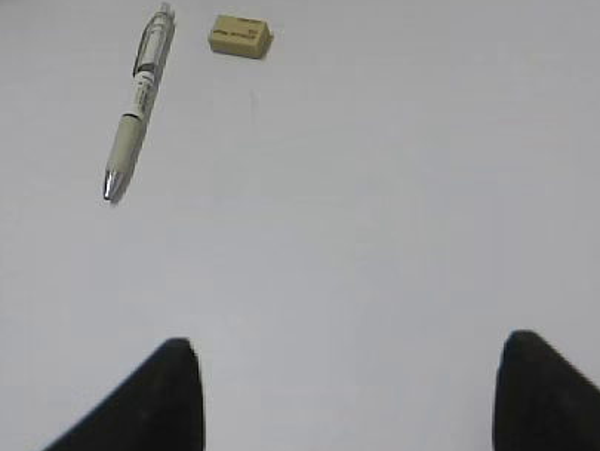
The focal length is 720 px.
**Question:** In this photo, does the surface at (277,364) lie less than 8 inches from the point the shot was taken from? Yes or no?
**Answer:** no

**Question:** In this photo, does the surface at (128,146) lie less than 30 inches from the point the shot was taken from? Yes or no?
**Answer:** yes

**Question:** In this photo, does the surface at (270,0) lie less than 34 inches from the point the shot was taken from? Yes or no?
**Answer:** yes

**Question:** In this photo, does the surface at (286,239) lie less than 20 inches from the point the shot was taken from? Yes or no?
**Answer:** yes

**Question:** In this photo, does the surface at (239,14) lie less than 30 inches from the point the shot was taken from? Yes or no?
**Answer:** yes

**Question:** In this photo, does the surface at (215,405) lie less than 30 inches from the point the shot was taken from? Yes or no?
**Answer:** yes

